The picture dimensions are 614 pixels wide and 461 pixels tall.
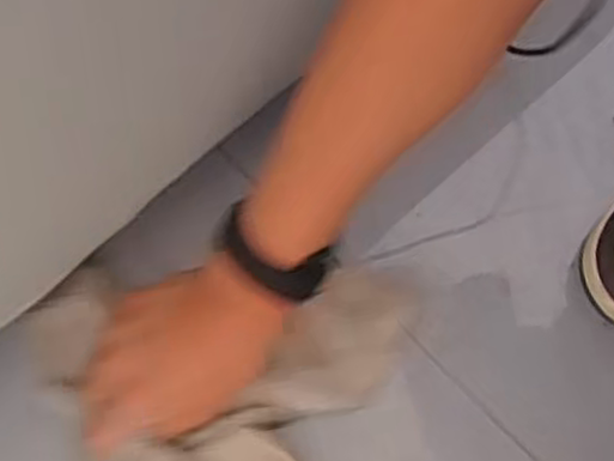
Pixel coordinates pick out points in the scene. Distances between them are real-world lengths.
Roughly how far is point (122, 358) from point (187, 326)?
0.043 m

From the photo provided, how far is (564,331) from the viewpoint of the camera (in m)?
0.592

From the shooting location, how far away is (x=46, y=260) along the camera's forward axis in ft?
1.702

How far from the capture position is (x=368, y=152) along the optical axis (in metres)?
0.428

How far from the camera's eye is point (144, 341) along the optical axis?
51.0 centimetres

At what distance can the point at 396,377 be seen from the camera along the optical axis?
57.7cm

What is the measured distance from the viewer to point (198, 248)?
2.038 feet

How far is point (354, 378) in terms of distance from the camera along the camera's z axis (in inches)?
22.46

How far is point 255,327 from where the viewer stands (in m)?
0.503

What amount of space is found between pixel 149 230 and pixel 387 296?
0.171 m

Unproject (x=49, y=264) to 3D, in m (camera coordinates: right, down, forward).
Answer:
(-0.150, 0.020, 0.520)

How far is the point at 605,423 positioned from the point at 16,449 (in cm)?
39.6

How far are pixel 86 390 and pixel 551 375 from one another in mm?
301

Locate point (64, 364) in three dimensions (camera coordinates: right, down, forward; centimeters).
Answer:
(-16.2, 9.0, 59.0)

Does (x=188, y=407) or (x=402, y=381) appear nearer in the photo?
(x=188, y=407)

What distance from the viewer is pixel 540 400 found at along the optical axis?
57.5cm

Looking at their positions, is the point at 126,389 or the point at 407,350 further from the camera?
the point at 407,350

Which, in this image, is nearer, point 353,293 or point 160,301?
point 160,301

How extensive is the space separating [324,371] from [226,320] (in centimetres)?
9.7

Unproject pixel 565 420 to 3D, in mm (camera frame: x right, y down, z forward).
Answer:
(172, 127, 571)
